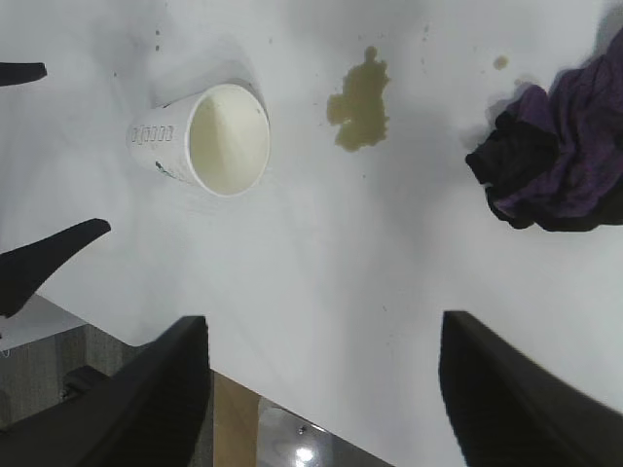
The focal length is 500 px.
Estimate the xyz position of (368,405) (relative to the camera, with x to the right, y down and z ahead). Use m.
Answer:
(0.042, 0.142, 0.390)

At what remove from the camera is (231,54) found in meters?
0.43

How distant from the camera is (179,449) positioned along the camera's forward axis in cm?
10.0

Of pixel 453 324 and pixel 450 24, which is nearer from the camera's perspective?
pixel 453 324

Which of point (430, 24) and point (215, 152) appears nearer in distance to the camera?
point (430, 24)

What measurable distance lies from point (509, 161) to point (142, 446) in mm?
250

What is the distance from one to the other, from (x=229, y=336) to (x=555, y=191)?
30.8 centimetres

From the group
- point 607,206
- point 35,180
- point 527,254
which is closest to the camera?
point 607,206

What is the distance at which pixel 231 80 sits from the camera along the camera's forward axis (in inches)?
17.24

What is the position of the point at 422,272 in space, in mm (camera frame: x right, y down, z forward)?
(77, 36, 356)

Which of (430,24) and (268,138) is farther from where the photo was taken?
(268,138)

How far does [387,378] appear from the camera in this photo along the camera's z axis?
0.38 meters

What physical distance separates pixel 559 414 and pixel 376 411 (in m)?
0.33

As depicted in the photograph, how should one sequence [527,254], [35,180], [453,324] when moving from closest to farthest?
1. [453,324]
2. [527,254]
3. [35,180]

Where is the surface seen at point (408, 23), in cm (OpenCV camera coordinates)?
(6.4, -13.5, 34.1)

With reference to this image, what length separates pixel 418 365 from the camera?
0.36 meters

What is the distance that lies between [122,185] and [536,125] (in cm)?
41.7

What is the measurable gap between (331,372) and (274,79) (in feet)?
0.80

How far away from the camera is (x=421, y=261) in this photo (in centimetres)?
35.6

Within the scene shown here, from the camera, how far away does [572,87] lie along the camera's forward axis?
28.1cm

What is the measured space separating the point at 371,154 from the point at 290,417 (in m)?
0.24

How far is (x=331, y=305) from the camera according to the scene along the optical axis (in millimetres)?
401

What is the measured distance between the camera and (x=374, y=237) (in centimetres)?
37.5
